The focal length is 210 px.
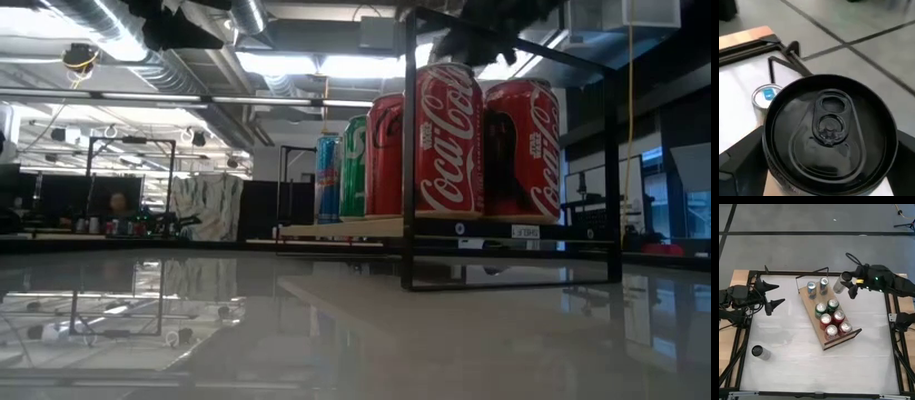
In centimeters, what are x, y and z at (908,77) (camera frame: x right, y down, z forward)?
(91.9, -20.5, 210.7)

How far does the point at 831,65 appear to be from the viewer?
219.0cm

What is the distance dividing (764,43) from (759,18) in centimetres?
236.7

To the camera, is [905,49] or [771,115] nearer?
[771,115]

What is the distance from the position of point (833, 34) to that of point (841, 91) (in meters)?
2.69

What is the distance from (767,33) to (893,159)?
0.79 m

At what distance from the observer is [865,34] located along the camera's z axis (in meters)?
2.70

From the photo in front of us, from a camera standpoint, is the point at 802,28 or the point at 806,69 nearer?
the point at 806,69

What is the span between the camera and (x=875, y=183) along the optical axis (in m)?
0.08

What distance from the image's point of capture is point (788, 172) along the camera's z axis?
80 millimetres

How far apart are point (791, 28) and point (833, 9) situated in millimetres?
912

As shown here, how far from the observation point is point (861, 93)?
0.336 ft

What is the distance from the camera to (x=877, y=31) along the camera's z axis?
2.75 m

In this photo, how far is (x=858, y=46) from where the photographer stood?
8.145ft

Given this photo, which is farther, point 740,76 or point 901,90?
point 901,90

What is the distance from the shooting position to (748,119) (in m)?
0.49

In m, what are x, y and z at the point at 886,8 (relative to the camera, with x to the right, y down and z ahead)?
(1.090, -1.415, 3.329)

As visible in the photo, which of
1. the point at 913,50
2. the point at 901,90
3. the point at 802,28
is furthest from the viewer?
the point at 802,28

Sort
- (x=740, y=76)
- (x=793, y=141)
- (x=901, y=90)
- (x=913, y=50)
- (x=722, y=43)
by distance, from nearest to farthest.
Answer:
(x=793, y=141) → (x=740, y=76) → (x=722, y=43) → (x=901, y=90) → (x=913, y=50)

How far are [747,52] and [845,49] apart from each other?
1.90m

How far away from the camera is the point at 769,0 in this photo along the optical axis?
130.33 inches

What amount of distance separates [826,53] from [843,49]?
0.23 m

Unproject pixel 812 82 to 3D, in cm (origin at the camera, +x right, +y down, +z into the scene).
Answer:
(-0.2, -0.8, 10.1)
